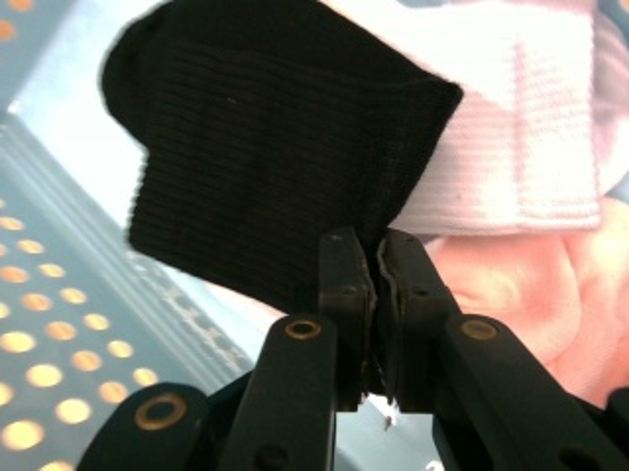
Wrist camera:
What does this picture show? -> A black gripper is at a black ribbed knit item, with pale and peach-coloured fabric items beside it in a blue-grey container.
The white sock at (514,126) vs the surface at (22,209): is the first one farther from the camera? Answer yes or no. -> no
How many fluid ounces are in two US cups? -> Two US cups hold 16 US fluid ounces.
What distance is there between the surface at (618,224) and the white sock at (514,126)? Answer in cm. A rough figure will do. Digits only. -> 4
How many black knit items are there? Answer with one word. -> One
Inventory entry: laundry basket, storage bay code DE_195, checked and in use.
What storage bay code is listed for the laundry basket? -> DE_195
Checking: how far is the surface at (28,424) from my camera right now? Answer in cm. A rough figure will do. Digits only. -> 13
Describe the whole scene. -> The view looks down into a blue-grey container with round holes in its side. A black ribbed knit item lies at the gripper's tips, next to a pale pinkish-white knit item and a peach-coloured piece of fabric. The gripper's dark jaws come in from the bottom of the picture.
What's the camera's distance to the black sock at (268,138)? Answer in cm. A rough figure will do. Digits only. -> 14
